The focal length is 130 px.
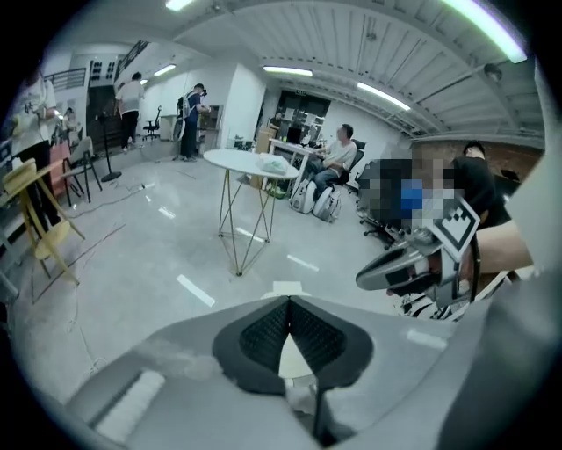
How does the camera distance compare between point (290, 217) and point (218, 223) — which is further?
point (290, 217)

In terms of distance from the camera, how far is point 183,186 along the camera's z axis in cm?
151.1

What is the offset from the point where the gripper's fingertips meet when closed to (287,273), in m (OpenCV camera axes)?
(0.018, 0.294, 0.843)

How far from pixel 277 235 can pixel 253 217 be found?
33.8 centimetres

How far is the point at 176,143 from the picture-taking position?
2.416m

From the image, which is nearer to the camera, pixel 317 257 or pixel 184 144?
pixel 317 257

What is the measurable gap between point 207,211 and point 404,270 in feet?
4.905

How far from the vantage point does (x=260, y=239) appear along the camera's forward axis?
115.8 centimetres

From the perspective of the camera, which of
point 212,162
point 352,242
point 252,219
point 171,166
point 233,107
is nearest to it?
point 212,162

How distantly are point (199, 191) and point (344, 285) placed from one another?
194.4cm

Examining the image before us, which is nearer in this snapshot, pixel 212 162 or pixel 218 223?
pixel 212 162

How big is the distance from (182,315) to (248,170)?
0.797 meters

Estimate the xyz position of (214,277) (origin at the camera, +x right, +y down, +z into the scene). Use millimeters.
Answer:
(-446, 323, 765)

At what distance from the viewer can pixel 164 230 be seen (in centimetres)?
90.3

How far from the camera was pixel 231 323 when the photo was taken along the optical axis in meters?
0.065

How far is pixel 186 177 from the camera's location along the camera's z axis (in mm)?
1758

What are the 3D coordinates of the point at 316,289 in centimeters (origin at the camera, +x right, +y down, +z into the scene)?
(23.7, 45.7, 90.2)

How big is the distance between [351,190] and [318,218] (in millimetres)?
3029

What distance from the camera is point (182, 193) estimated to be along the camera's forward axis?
138.5 centimetres

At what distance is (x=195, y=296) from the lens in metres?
0.631

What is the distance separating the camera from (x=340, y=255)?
1288 millimetres

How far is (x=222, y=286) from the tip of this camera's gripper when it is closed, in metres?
0.799

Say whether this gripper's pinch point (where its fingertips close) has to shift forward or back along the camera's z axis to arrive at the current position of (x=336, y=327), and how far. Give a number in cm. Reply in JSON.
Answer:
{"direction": "back", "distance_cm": 4.7}

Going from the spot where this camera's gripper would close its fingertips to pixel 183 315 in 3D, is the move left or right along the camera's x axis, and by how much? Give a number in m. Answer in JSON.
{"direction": "left", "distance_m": 0.542}

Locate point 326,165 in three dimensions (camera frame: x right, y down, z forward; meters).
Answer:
(0.638, -0.933, 1.851)

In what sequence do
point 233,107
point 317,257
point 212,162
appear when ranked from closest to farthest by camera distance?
1. point 212,162
2. point 317,257
3. point 233,107

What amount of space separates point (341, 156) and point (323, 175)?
37.8 cm
